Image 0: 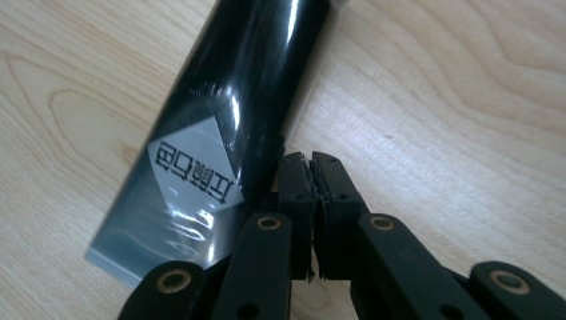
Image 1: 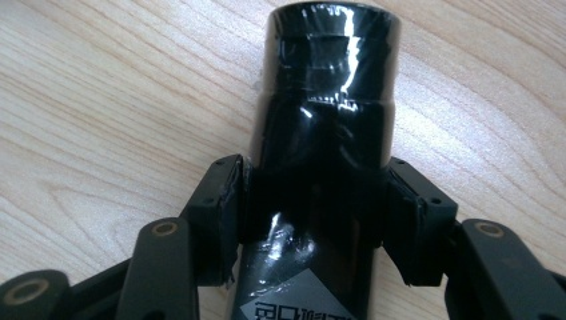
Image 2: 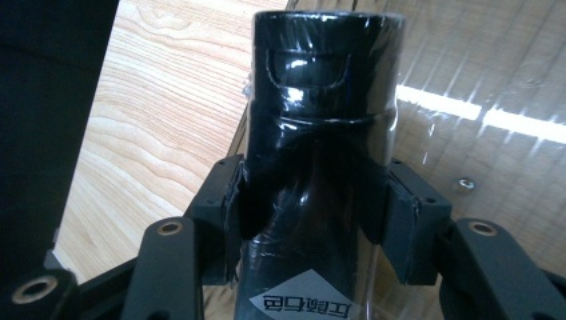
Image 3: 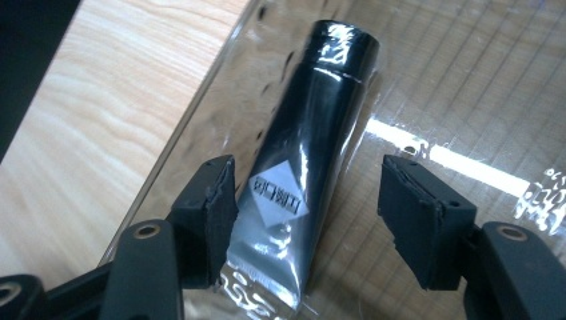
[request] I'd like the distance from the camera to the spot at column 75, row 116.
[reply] 25.9 centimetres
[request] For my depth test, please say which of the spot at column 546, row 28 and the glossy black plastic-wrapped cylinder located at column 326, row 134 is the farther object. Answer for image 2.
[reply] The spot at column 546, row 28
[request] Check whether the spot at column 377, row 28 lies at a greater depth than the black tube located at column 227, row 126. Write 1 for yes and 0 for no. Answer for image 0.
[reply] 1
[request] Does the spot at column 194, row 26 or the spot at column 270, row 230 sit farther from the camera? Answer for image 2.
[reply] The spot at column 194, row 26
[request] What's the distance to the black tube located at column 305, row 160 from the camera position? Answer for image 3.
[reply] 14.5 centimetres
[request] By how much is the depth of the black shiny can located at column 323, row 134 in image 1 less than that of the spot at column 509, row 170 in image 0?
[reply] 4.0 centimetres
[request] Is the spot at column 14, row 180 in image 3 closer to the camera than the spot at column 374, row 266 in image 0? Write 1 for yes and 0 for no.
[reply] 0
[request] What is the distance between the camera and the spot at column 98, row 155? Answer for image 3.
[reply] 24.1 centimetres
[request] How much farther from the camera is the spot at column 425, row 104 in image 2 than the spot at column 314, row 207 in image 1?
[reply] 7.1 centimetres
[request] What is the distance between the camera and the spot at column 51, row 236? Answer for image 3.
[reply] 24.9 centimetres
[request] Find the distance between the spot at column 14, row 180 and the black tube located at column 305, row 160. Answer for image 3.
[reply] 30.4 centimetres
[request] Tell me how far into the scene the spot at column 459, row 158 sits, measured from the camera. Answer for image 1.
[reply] 10.8 centimetres
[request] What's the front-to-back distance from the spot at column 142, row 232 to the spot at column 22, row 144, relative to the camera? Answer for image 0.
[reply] 2.3 centimetres
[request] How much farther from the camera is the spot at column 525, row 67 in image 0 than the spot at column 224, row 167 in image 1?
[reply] 2.8 centimetres
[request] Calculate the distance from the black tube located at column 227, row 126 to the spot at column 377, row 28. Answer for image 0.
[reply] 7.9 centimetres
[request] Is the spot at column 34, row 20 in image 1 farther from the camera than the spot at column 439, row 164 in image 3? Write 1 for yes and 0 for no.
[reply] 0
